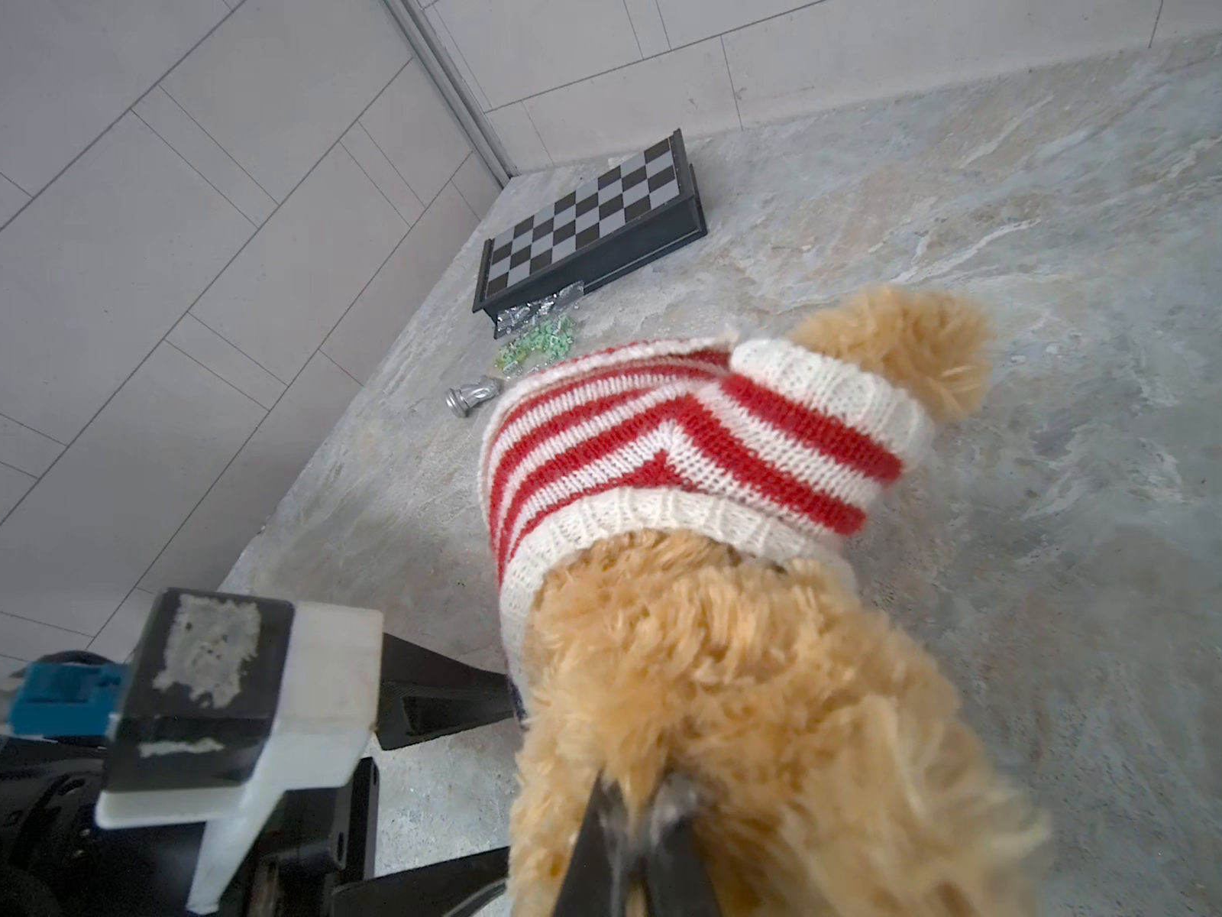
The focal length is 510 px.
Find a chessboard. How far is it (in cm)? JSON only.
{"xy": [628, 218], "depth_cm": 49.6}
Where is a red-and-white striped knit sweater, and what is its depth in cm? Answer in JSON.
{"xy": [750, 444], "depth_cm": 10.5}
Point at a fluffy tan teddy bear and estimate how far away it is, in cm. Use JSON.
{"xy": [688, 469], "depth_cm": 10.8}
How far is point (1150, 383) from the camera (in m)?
0.263
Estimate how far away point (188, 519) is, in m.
0.619
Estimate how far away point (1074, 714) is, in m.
0.218
